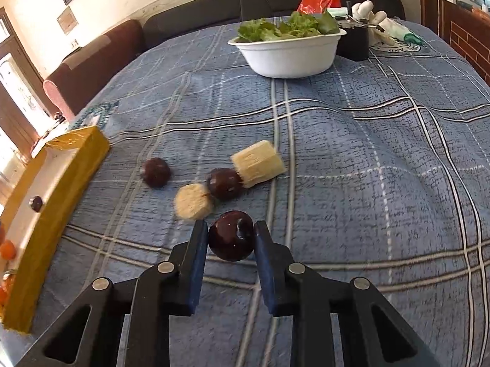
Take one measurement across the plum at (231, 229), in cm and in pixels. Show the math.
Physical size: about 2.8 cm
Edge pixels: (231, 210), (231, 261)
Size in the image = 261 - 210 = 51 px
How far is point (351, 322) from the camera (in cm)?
4.9
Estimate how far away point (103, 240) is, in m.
0.18
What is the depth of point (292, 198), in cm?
15.3
